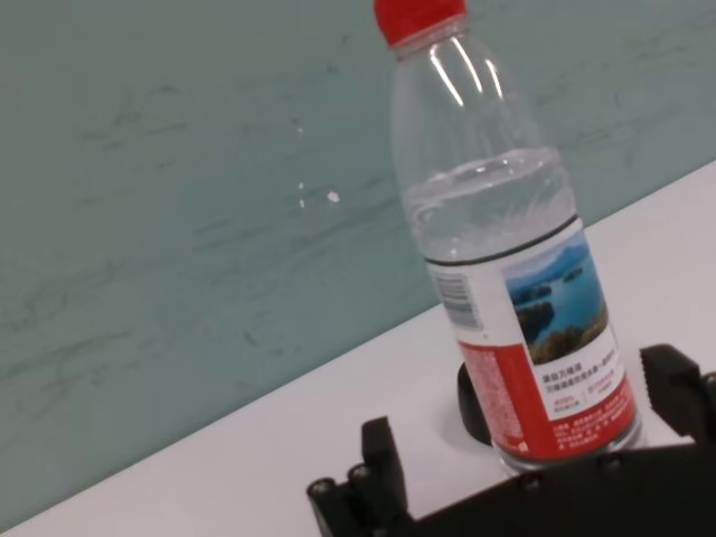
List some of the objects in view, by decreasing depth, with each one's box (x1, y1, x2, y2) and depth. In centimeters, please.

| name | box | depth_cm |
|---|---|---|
| black rounded object | [458, 364, 491, 445] | 36.3 |
| plastic water bottle | [375, 0, 641, 471] | 23.9 |

